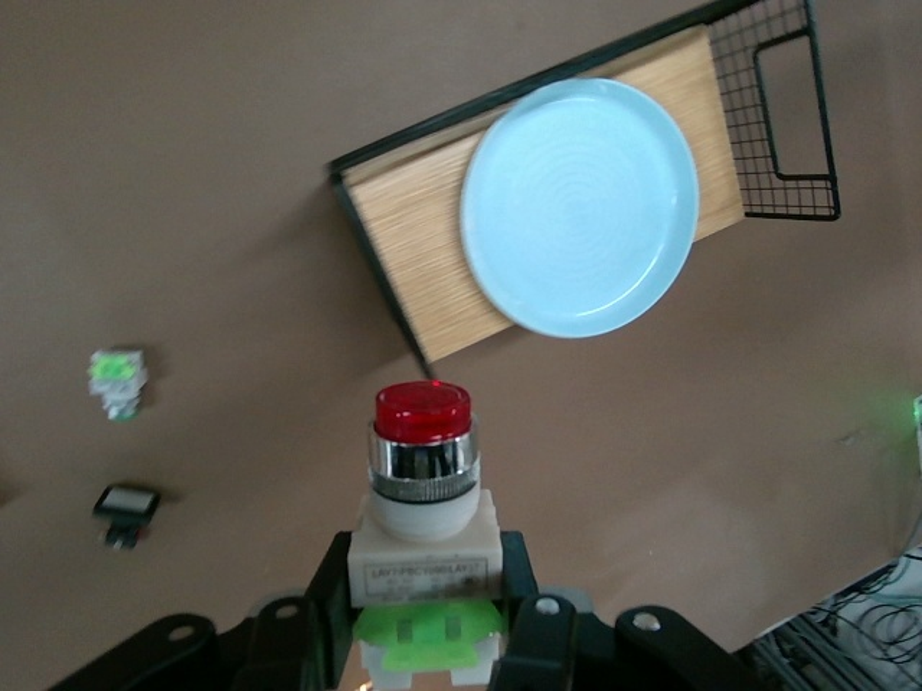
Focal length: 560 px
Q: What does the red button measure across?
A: 2.2 cm.
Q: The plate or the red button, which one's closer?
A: The red button.
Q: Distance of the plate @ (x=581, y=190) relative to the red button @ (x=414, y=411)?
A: 33.0 cm.
